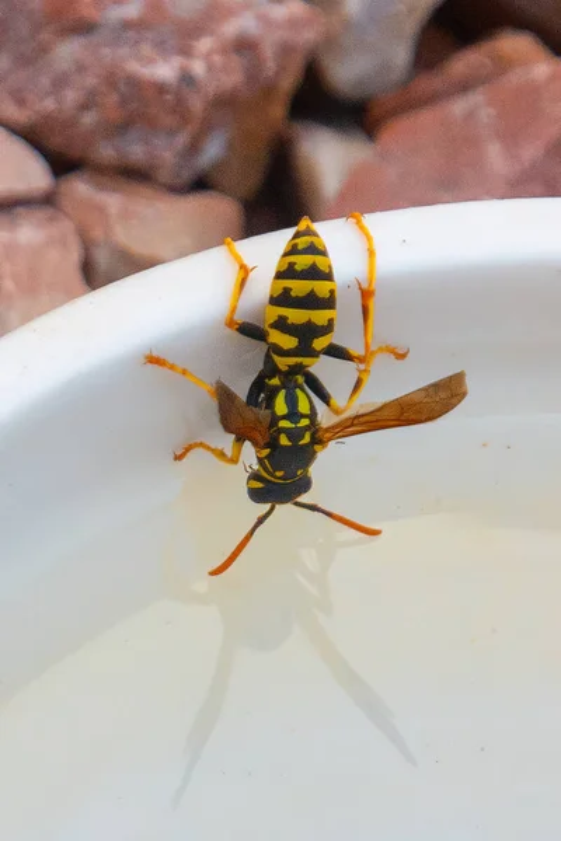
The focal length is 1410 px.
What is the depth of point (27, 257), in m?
0.09
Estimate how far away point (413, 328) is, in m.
0.09
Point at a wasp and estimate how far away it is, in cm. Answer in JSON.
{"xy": [296, 381], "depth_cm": 8.7}
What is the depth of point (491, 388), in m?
0.09
